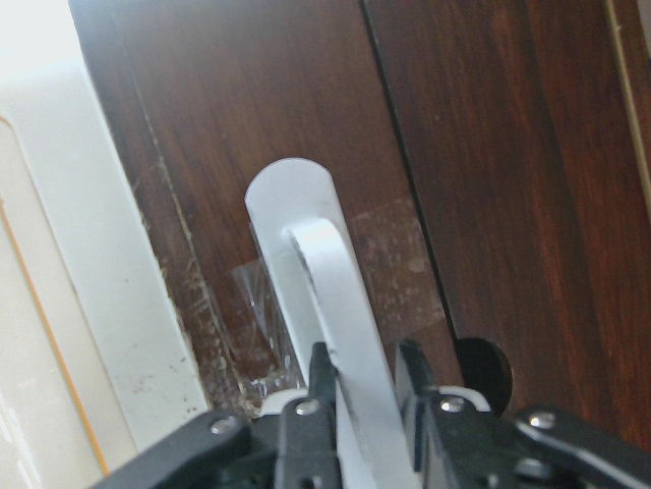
- Give the depth of pixel <131, 444> relative to the camera.
a) 0.679 m
b) 0.423 m
c) 0.264 m
d) 0.164 m
- d
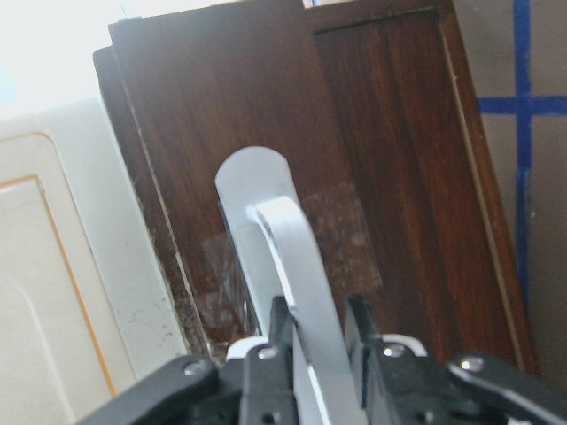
- Give the depth of pixel <227, 305> relative to the camera.
a) 0.366 m
b) 0.193 m
c) 0.101 m
d) 0.696 m
- b
